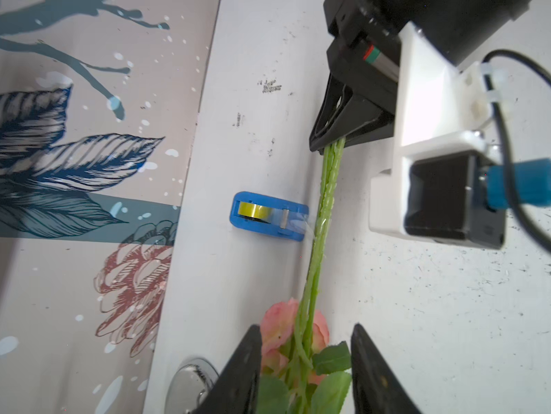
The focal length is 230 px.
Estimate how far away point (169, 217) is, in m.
0.546
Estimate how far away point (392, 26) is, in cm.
11.2
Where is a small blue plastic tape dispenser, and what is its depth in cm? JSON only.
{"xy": [271, 216], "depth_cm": 34.3}
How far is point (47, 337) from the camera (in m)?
0.389
